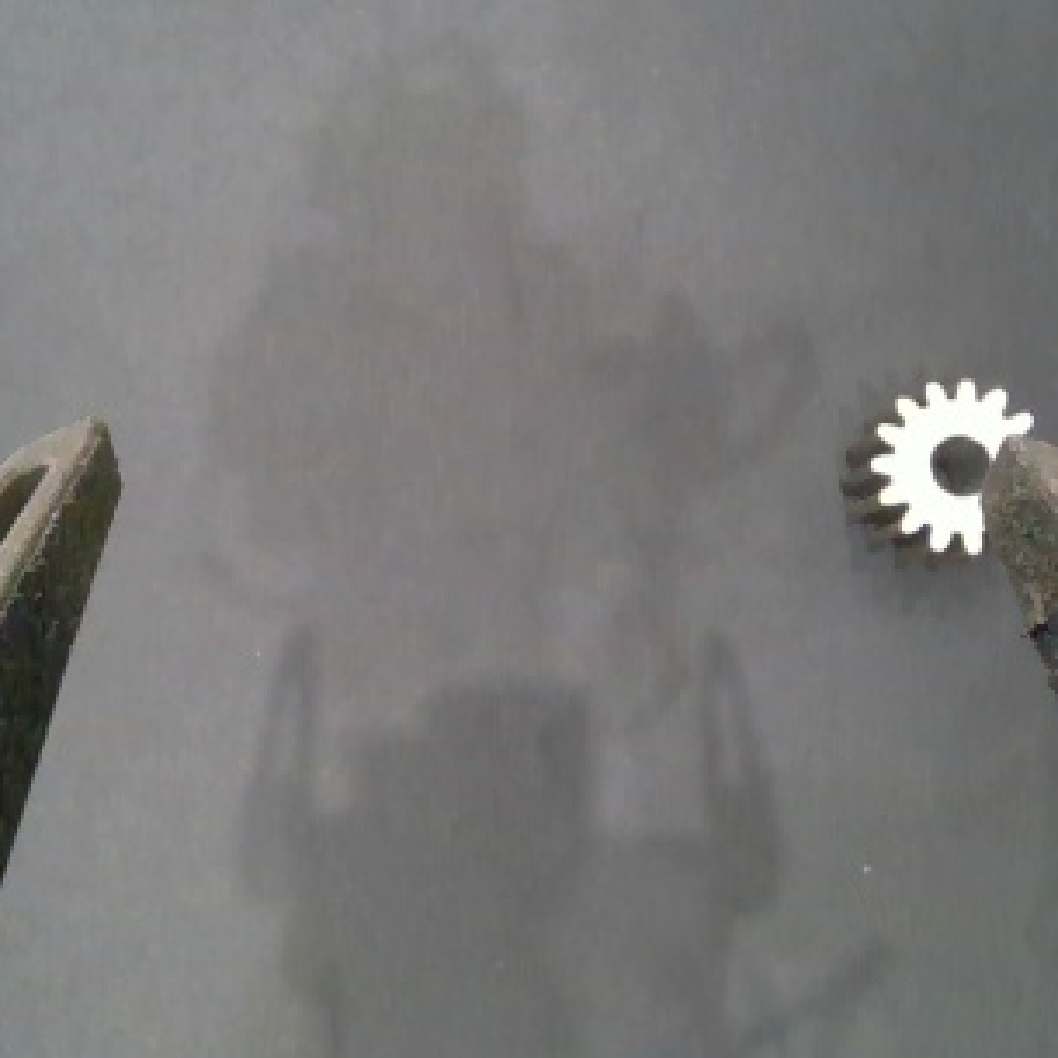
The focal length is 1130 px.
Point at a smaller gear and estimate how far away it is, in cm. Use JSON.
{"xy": [924, 456], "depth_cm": 27.1}
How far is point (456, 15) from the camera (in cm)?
31.6
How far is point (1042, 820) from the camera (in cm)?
28.1
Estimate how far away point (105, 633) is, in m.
0.30
